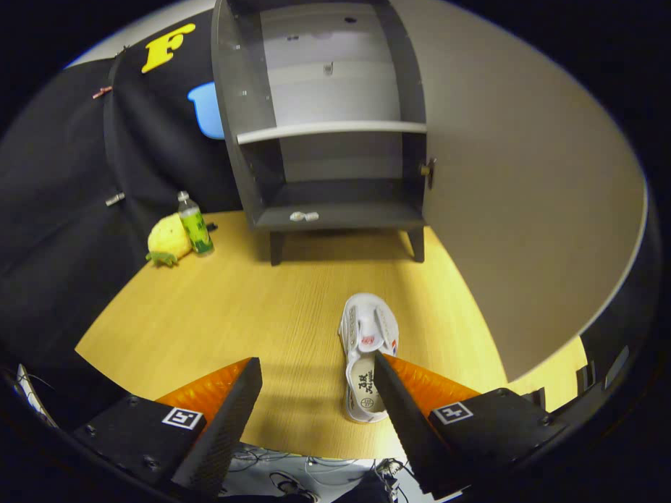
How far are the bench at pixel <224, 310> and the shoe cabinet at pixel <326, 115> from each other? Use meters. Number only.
0.608
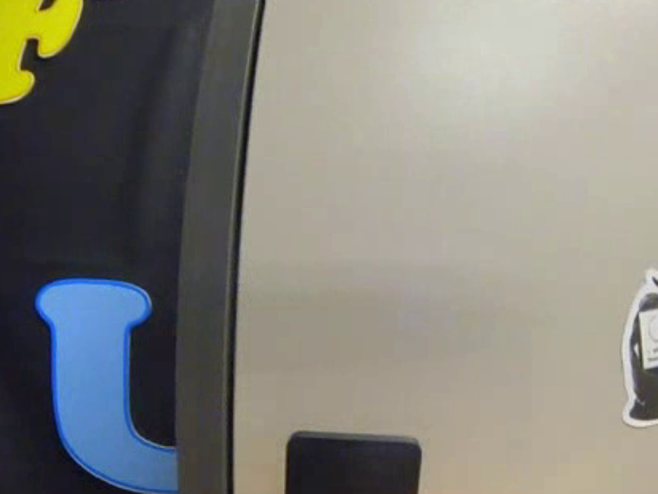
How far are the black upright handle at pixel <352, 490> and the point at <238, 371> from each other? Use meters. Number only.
0.049
